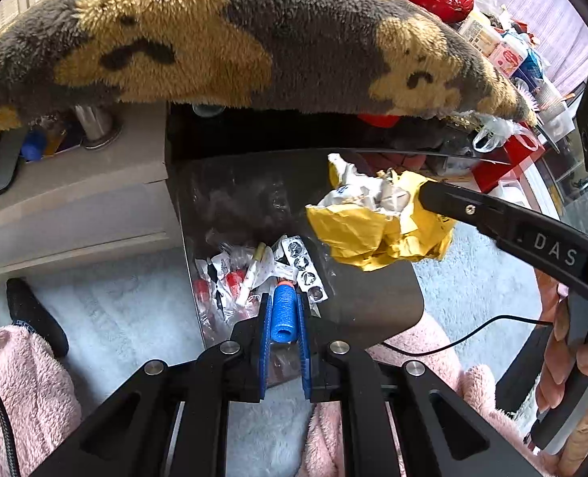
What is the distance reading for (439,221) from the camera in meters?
0.137

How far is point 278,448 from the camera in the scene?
306 millimetres

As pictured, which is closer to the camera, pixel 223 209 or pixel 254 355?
pixel 254 355

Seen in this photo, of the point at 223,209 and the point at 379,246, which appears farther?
the point at 223,209

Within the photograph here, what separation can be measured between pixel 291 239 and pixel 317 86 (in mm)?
271

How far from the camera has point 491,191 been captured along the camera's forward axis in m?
0.630

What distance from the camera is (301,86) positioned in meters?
0.140

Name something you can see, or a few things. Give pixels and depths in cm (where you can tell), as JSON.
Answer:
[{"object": "dark bin", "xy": [364, 301]}, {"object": "blue foam dart", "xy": [283, 312], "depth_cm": 10.4}, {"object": "wrappers", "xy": [245, 277], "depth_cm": 35.0}]

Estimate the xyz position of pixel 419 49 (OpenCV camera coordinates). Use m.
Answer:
(0.089, -0.131, 0.117)

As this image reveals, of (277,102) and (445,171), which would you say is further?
(445,171)

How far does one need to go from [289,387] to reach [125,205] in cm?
36.2

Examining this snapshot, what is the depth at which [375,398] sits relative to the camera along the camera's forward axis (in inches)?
2.05

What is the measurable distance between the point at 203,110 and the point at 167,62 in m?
0.145

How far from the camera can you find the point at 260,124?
24.4 cm

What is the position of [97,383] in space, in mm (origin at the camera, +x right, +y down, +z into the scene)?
(-332, 248, 261)

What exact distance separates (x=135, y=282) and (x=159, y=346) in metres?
0.114

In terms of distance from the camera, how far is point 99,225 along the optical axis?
0.822ft

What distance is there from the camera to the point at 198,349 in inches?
13.38
